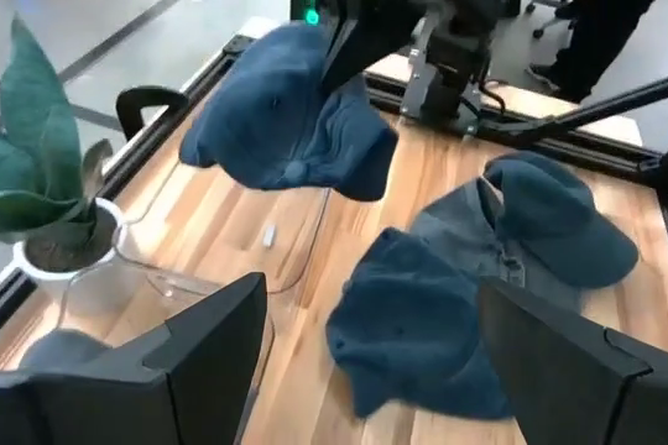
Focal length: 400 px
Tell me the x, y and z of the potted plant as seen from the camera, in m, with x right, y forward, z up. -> -0.246, 0.305, 0.035
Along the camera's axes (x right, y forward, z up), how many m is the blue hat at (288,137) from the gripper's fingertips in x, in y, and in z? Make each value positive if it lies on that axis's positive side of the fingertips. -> -0.053, 0.206, 0.089
